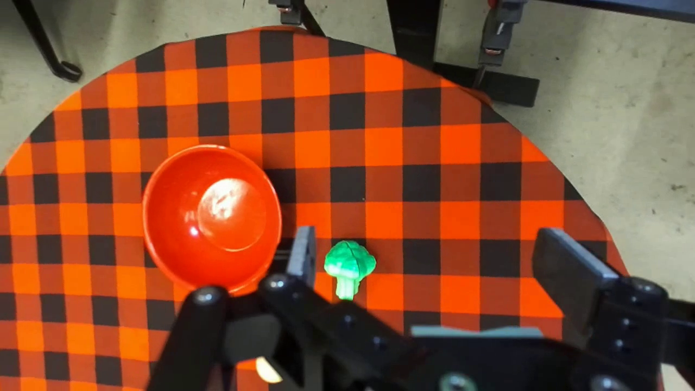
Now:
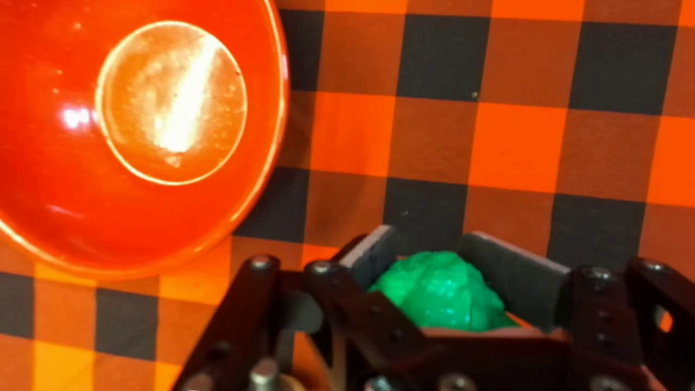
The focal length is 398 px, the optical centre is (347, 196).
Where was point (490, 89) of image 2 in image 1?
[369, 196]
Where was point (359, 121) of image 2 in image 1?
[316, 214]
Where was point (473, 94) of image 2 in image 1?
[363, 199]
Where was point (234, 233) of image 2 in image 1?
[267, 270]
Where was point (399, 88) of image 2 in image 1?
[331, 198]
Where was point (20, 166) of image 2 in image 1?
[172, 252]
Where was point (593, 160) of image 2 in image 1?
[416, 222]
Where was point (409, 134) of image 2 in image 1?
[338, 218]
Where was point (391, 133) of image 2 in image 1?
[330, 218]
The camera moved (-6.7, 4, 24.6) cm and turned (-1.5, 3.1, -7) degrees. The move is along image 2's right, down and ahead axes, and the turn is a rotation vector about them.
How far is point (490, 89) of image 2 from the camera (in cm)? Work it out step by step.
In image 1: (369, 196)
Lens distortion: small
Without the rotation = (369, 196) rotated by (1.5, -3.1, 7) degrees = (348, 187)
Shift in x = 348 - 490 = -142 px
Pixels from centre = 348 - 347 = 1 px
Depth = (focal length * move right - pixels from centre * move ahead) / shift = (398 * (-6.7) - 1 * 24.6) / (-142) = (-2666.6 - 24.6) / (-142) = -2691.2 / (-142) = 19.0 cm
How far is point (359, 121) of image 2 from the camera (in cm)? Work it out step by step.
In image 1: (316, 214)
Lens distortion: small
Without the rotation = (316, 214) rotated by (1.5, -3.1, 7) degrees = (293, 198)
Shift in y = 198 - 121 = 77 px
Pixels from centre = 198 - 196 = 2 px
Depth = (focal length * move down - pixels from centre * move ahead) / shift = (398 * 4 - 2 * 24.6) / 77 = (1592 - 49.2) / 77 = 1542.8 / 77 = 20.0 cm
